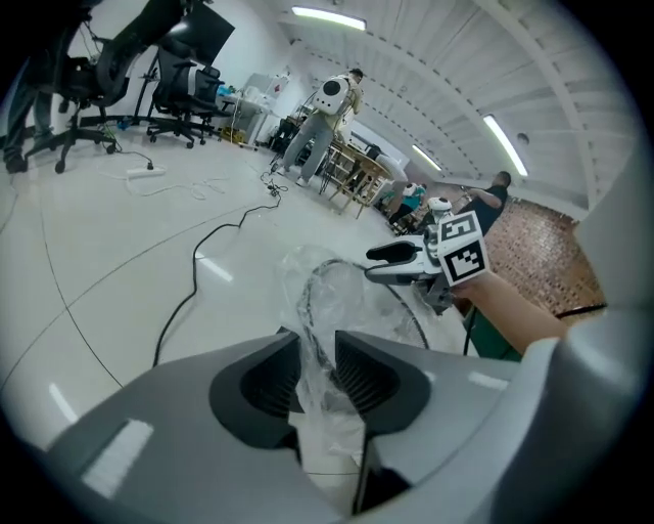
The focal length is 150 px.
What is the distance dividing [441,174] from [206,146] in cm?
652.7

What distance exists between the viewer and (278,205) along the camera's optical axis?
999 millimetres

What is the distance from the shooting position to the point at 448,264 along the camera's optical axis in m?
0.177

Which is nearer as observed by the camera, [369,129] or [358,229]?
[358,229]

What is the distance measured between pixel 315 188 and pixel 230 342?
2.270m

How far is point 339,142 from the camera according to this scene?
1644 mm

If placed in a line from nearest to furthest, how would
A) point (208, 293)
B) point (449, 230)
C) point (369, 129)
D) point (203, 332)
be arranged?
point (449, 230)
point (203, 332)
point (208, 293)
point (369, 129)

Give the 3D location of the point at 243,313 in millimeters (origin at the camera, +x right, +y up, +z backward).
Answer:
(-207, -139, -362)

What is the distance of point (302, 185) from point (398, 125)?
15.130 ft

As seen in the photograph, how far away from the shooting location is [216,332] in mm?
288

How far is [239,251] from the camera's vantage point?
0.508 metres

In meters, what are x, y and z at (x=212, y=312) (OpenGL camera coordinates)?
(-0.267, -0.126, -0.313)

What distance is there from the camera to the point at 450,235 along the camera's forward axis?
18.3 centimetres

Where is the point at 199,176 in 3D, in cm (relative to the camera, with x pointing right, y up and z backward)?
(-74.7, 50.6, -71.6)

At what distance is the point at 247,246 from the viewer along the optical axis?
1.807 ft

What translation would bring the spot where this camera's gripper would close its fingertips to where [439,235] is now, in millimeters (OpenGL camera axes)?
(168, 90, -90)

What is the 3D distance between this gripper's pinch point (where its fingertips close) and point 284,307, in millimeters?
374

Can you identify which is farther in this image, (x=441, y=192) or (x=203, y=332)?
(x=441, y=192)

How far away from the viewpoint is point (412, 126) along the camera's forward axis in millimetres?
3229

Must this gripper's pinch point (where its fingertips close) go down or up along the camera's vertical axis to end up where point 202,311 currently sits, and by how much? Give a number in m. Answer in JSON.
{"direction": "down", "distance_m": 0.068}

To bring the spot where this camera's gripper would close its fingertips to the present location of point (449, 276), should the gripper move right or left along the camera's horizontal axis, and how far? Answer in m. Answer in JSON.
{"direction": "right", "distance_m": 0.172}

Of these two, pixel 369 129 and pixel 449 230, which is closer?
pixel 449 230

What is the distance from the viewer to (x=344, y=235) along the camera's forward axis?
1271mm

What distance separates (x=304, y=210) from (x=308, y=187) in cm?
97.8

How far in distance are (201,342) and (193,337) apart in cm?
2.1

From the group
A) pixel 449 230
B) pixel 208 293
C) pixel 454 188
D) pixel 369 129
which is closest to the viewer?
pixel 449 230

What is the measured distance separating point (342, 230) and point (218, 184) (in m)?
1.007
